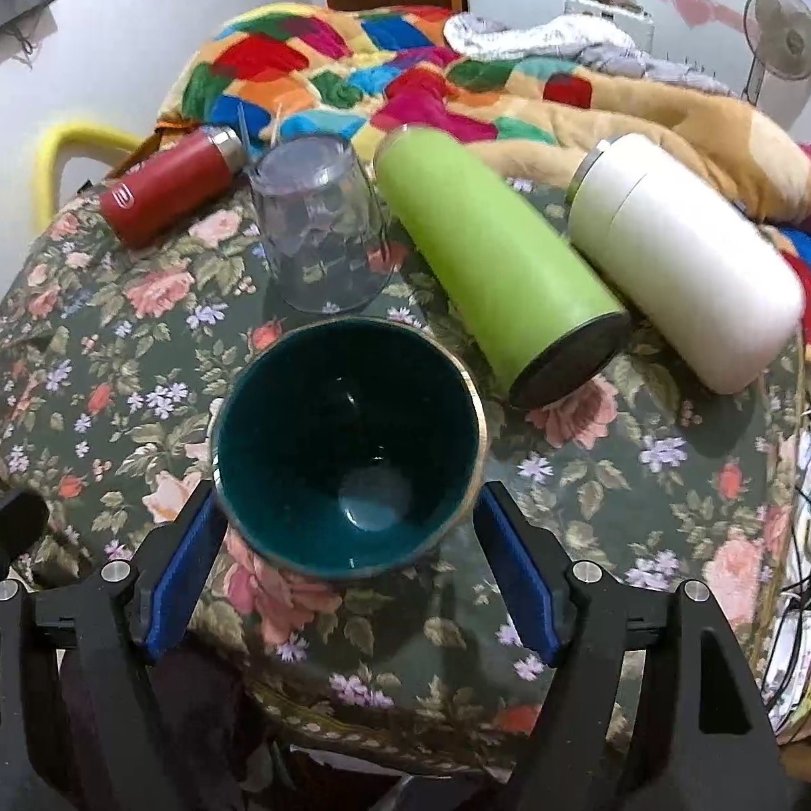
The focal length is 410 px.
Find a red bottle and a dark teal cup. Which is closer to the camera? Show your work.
Red bottle: pixel (183, 176), depth: about 27.3 cm
Dark teal cup: pixel (350, 438), depth: about 15.1 cm
Comparison: 15.1 < 27.3
Closer to the camera: dark teal cup
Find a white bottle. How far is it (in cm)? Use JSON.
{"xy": [657, 231], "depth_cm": 14.1}
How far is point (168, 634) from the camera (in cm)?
6.3
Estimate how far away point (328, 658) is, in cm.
14.8
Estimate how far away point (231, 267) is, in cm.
26.3
